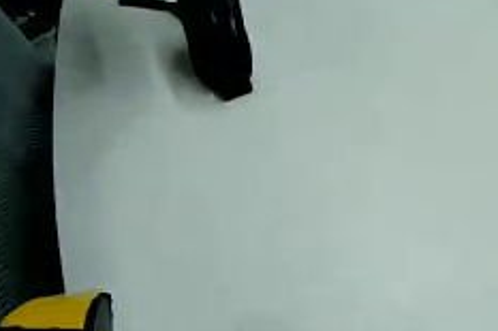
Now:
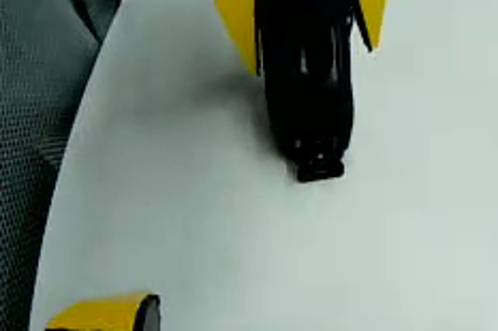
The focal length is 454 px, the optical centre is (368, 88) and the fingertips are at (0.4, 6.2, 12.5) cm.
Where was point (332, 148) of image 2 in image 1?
[242, 77]
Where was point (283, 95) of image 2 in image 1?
[201, 43]
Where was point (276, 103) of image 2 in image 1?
[201, 51]
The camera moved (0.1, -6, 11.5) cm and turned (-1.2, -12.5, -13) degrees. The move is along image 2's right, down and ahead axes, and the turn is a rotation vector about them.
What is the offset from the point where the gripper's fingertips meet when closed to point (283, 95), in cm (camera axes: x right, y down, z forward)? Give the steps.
Same point in image 1: (201, 43)
Lens distortion: small
With the camera's turn undone = (201, 43) rotated by (1.2, 12.5, 13) degrees = (320, 12)
Disparity in y = 12 - 95 = -83 px
Pixels from centre = 12 - 88 = -76 px
Depth = (focal length * move down - pixels from centre * move ahead) / disparity = (454 * (-6) - (-76) * 11.5) / (-83) = (-2724 - (-874)) / (-83) = -1850 / (-83) = 22.3 cm
Right of the camera = (x - centre x) * depth / focal length = (283 - 368) * 22.3 / 454 = -4.2 cm
Down from the camera = (y - centre y) * depth / focal length = (95 - 88) * 22.3 / 454 = 0.3 cm
Offset = (right, down, depth) - fingertips = (-4.2, 0.3, 22.3) - (0.4, 6.2, 12.5) = (-4.6, -5.9, 9.8) cm
If I closed now, would that point be between the fingertips? no
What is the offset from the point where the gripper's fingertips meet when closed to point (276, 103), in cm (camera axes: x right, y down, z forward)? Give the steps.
Same point in image 1: (201, 51)
Lens distortion: small
With the camera's turn undone = (201, 51) rotated by (1.2, 12.5, 13) degrees = (318, 20)
Disparity in y = 20 - 103 = -83 px
Pixels from centre = 20 - 88 = -68 px
Depth = (focal length * move down - pixels from centre * move ahead) / disparity = (454 * (-6) - (-68) * 11.5) / (-83) = (-2724 - (-782)) / (-83) = -1942 / (-83) = 23.4 cm
Right of the camera = (x - centre x) * depth / focal length = (276 - 368) * 23.4 / 454 = -4.7 cm
Down from the camera = (y - centre y) * depth / focal length = (103 - 88) * 23.4 / 454 = 0.8 cm
Offset = (right, down, depth) - fingertips = (-4.7, 0.8, 23.4) - (0.4, 6.2, 12.5) = (-5.1, -5.4, 10.9) cm
If I closed now, would that point be between the fingertips? no
